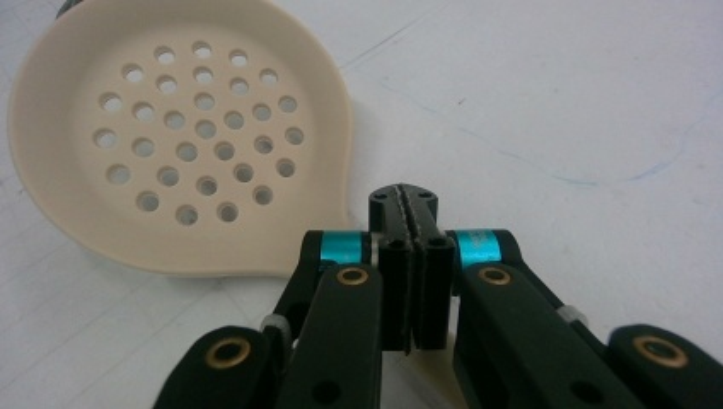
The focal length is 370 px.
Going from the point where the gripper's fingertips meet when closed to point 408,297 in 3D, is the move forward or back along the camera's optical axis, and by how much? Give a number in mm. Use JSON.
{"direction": "back", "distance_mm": 39}

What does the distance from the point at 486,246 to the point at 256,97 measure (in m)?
0.097

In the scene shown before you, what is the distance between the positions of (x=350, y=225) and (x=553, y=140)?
0.276ft

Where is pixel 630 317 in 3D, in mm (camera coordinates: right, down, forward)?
(73, 31, 99)

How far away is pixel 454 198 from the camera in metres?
0.128

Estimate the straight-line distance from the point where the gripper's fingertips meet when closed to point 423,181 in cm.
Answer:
2.9

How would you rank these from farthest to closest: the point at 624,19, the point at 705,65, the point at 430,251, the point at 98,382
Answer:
the point at 624,19
the point at 705,65
the point at 98,382
the point at 430,251

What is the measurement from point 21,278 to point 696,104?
0.254m

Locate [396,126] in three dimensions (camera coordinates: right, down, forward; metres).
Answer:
(0.014, -0.031, 0.150)

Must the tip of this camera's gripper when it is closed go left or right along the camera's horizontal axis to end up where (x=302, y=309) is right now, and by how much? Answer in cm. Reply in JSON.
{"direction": "left", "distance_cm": 2.0}

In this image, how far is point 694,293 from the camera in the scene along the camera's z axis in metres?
0.101

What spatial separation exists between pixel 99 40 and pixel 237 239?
8.0cm

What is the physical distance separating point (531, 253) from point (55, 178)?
0.143m

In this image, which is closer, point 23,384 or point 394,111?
point 23,384

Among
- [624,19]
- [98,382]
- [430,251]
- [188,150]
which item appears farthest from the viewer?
[624,19]

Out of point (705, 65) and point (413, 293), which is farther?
point (705, 65)

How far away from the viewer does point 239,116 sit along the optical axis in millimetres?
133

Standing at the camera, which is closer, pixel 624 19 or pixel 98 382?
pixel 98 382

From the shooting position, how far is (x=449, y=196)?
0.128 metres

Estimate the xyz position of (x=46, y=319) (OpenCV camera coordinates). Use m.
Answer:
(-0.101, 0.037, 0.118)

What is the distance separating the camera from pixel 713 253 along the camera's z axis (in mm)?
107

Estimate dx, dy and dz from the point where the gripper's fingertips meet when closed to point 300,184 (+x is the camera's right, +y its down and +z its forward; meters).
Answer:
(-0.029, -0.013, 0.010)

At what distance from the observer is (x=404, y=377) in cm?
9.7

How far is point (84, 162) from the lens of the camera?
0.373 feet

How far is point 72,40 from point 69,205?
0.054 meters

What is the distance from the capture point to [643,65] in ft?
0.511

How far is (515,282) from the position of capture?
0.207ft
